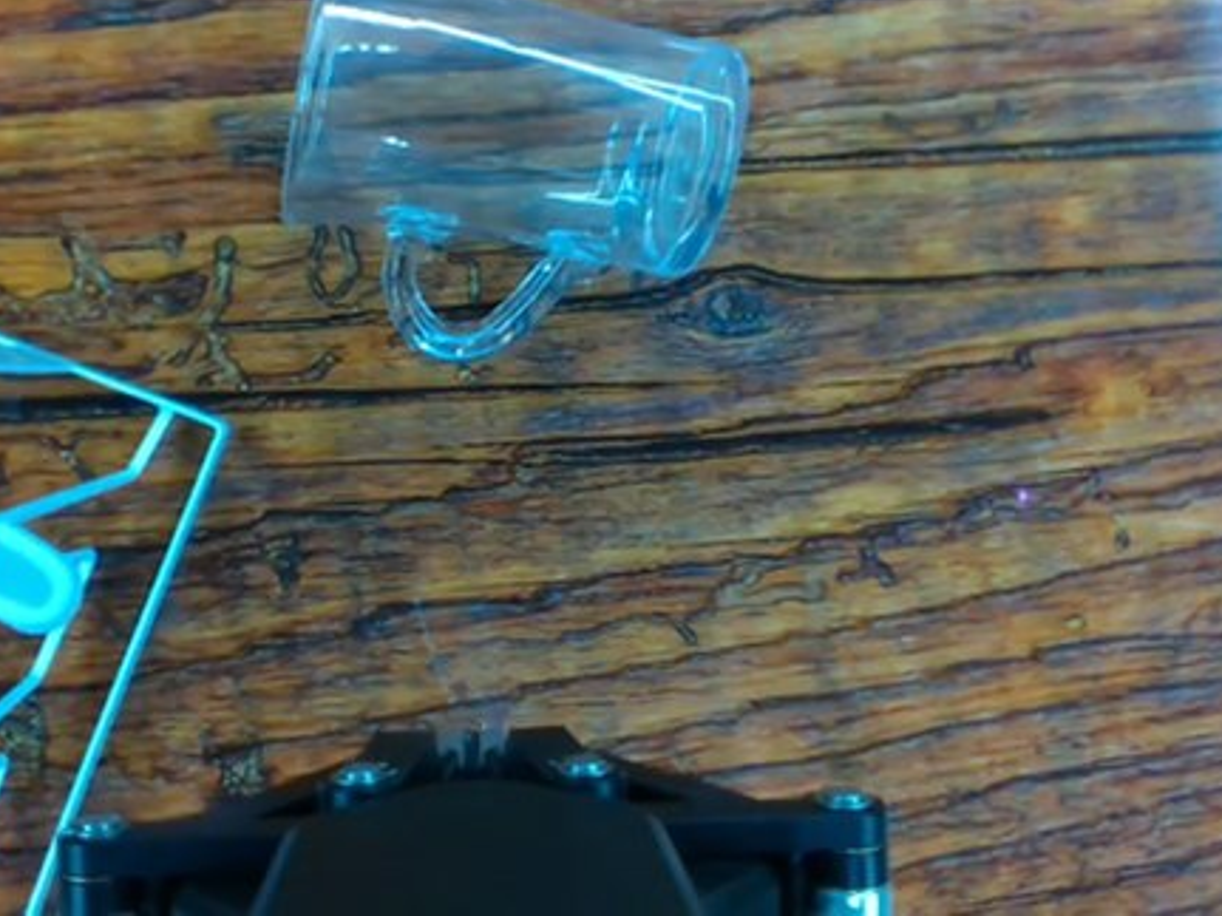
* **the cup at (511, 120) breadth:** 133 millimetres.
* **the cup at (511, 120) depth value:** 397 millimetres.
